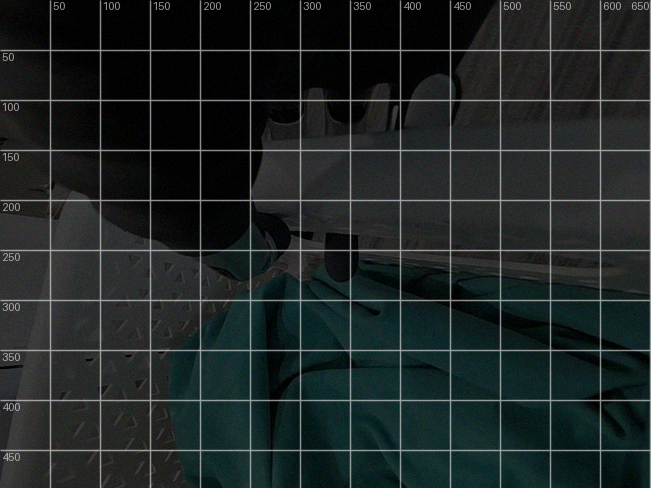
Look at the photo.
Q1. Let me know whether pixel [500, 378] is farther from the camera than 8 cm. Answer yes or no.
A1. yes

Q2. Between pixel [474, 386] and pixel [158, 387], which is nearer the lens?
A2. pixel [474, 386]

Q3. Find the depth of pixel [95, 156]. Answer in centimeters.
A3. 4.9

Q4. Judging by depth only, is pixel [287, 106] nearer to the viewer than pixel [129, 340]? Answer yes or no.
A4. yes

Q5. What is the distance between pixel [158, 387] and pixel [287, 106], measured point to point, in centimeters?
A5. 16.1

